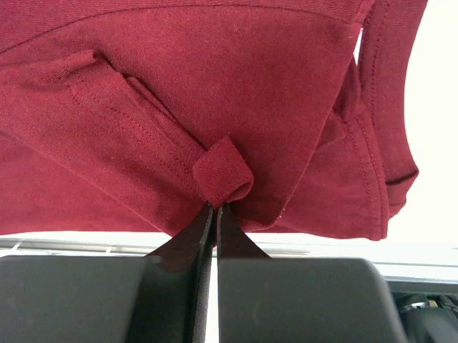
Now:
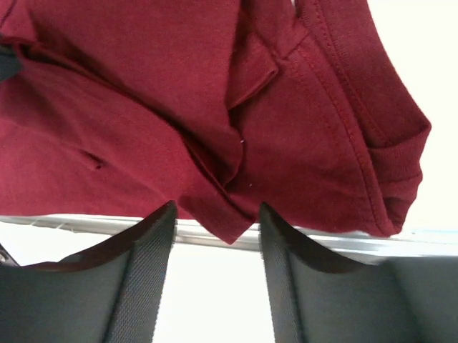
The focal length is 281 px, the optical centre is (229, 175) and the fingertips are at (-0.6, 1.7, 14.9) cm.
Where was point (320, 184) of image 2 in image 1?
[343, 208]
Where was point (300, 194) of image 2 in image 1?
[324, 211]
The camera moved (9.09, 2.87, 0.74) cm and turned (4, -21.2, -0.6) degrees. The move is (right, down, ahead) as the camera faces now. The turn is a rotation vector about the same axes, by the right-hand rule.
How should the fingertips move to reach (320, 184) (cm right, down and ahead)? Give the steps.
In image 1: (343, 208)
Lens distortion: small
Corrected for the turn = (343, 208) rotated by (-4, 21.2, 0.6) degrees = (496, 242)
Disparity in x = 496 − 320 = 176 px
Pixels from centre = 496 − 229 = 267 px
Depth = (focal length × move right − pixels from centre × move ahead) / disparity = (281 × 9.09 − 267 × 0.74) / 176 = (2554.29 − 197.58) / 176 = 2356.71 / 176 = 13.4 cm
Right of the camera = (x − centre x) × depth / focal length = (320 − 229) × 13.4 / 281 = 4.3 cm
Down from the camera = (y − centre y) × depth / focal length = (184 − 175) × 13.4 / 281 = 0.4 cm
From the fingertips = (right, down, depth) − fingertips = (4.3, 0.4, 13.4) − (-0.6, 1.7, 14.9) = (4.9, -1.3, -1.5) cm
Between the fingers? no
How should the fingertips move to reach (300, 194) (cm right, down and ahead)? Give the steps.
In image 1: (324, 211)
Lens distortion: small
Corrected for the turn = (324, 211) rotated by (-4, 21.2, 0.6) degrees = (466, 244)
Disparity in x = 466 − 300 = 166 px
Pixels from centre = 466 − 229 = 237 px
Depth = (focal length × move right − pixels from centre × move ahead) / disparity = (281 × 9.09 − 237 × 0.74) / 166 = (2554.29 − 175.38) / 166 = 2378.91 / 166 = 14.3 cm
Right of the camera = (x − centre x) × depth / focal length = (300 − 229) × 14.3 / 281 = 3.6 cm
Down from the camera = (y − centre y) × depth / focal length = (194 − 175) × 14.3 / 281 = 1.0 cm
From the fingertips = (right, down, depth) − fingertips = (3.6, 1.0, 14.3) − (-0.6, 1.7, 14.9) = (4.2, -0.7, -0.6) cm
Between the fingers? maybe
